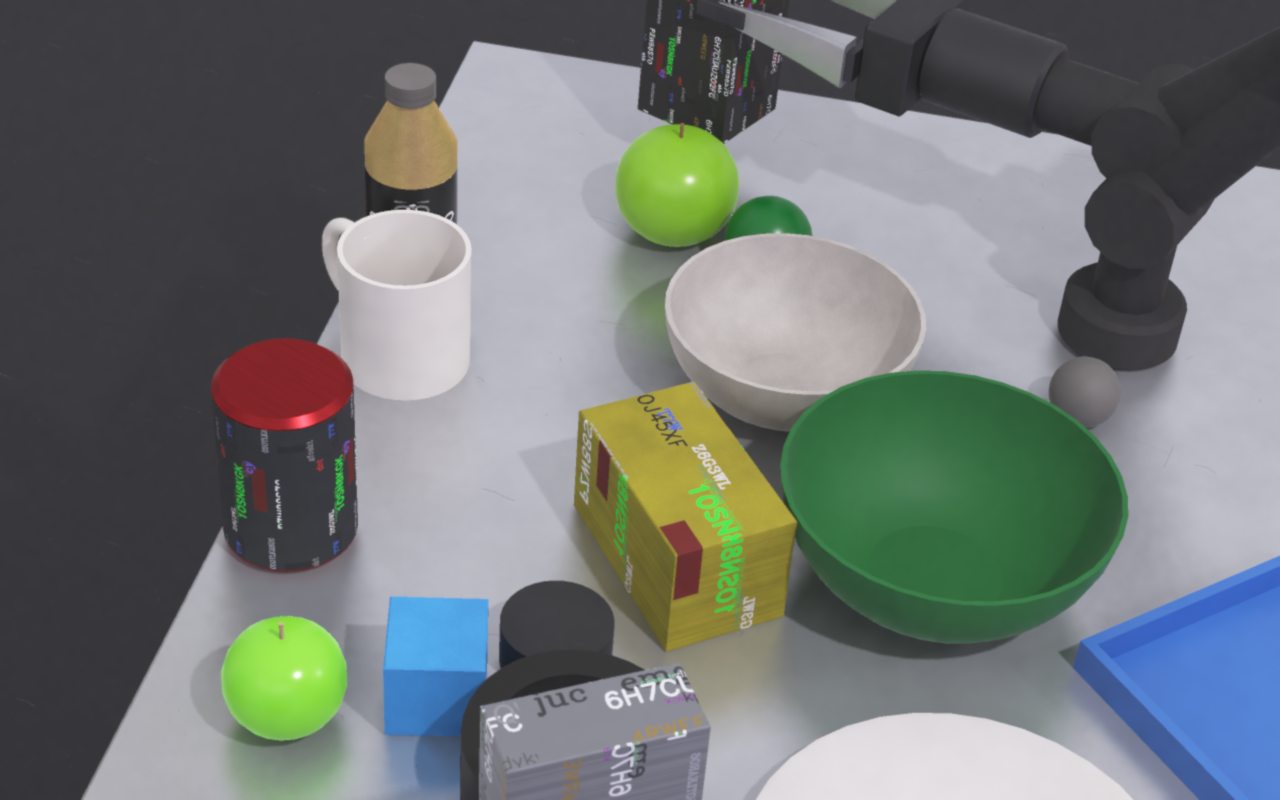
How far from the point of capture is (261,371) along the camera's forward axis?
3.764 feet

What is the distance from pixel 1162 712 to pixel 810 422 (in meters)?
0.245

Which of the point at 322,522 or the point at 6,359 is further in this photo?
the point at 6,359

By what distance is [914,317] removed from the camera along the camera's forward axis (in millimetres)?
1310

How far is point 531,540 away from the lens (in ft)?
4.004

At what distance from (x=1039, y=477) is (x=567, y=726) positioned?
1.430 ft

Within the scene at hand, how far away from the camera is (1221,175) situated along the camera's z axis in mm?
1269

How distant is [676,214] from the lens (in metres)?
1.395

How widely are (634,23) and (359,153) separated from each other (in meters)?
0.499

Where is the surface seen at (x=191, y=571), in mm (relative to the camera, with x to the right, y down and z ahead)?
(-449, 172, 2187)

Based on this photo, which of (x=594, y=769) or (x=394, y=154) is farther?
(x=394, y=154)

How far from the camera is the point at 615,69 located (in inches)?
63.23

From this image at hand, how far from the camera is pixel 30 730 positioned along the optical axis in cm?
201.8

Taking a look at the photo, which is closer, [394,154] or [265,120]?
[394,154]

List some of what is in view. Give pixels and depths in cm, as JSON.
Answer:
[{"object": "cube", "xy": [432, 663], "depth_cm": 107.7}]

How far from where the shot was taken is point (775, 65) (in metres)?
1.472

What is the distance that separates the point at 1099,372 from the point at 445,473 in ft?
1.286

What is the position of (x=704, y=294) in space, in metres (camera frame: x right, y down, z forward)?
(0.040, -0.065, 1.344)
